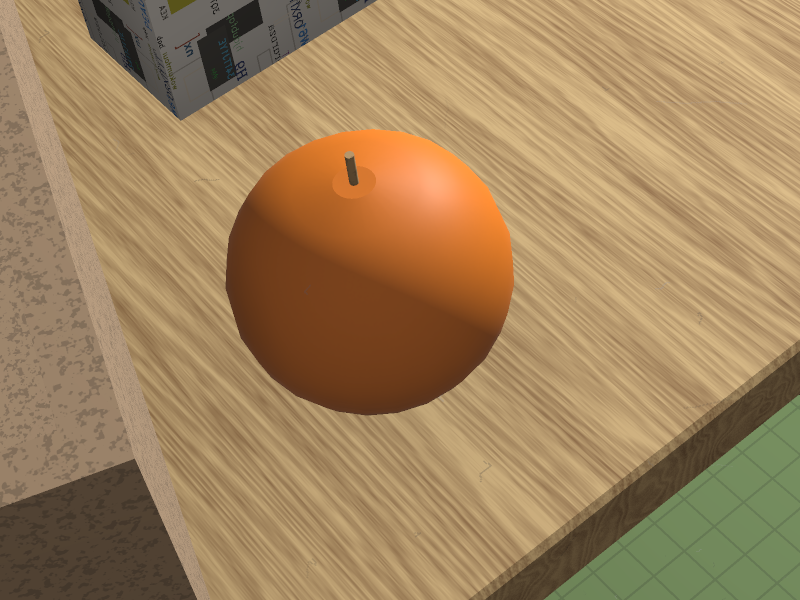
closer: point x=275, y=189 or point x=238, y=15:
point x=275, y=189
point x=53, y=146 to point x=98, y=587 dist:
0.165 m
shallower of point x=53, y=146 and point x=98, y=587:
point x=98, y=587
point x=248, y=373 distance from lens:
0.438 m
